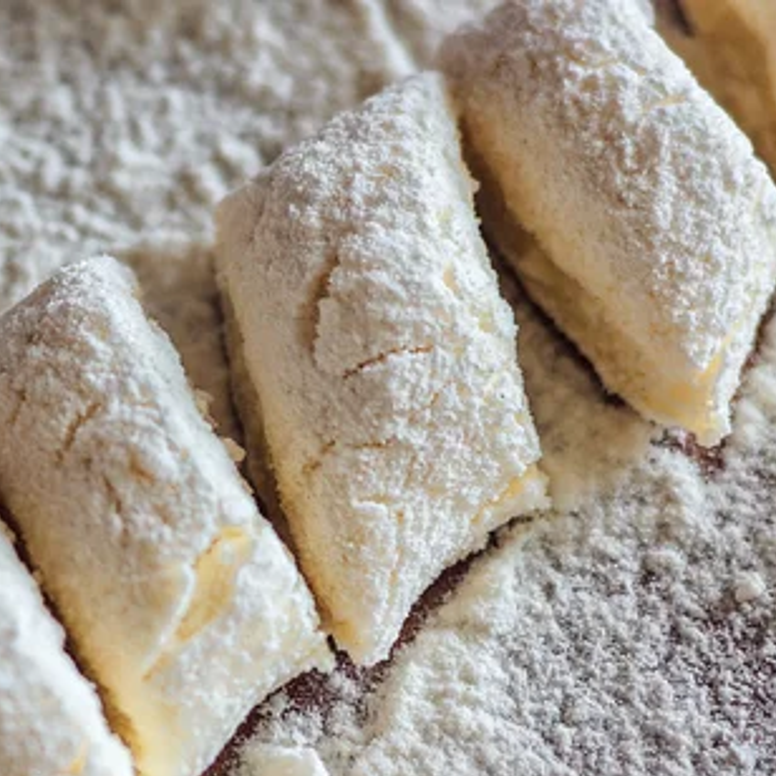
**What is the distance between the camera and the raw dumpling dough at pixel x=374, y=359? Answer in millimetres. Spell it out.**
one hundred forty-four millimetres

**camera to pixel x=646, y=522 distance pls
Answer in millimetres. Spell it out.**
one hundred fifty-six millimetres

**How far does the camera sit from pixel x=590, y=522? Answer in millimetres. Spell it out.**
one hundred fifty-six millimetres

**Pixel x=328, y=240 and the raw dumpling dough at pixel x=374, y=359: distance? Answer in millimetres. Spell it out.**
nine millimetres

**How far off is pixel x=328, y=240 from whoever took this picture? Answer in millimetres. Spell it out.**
one hundred forty-six millimetres

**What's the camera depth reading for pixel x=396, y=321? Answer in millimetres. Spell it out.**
one hundred forty-four millimetres

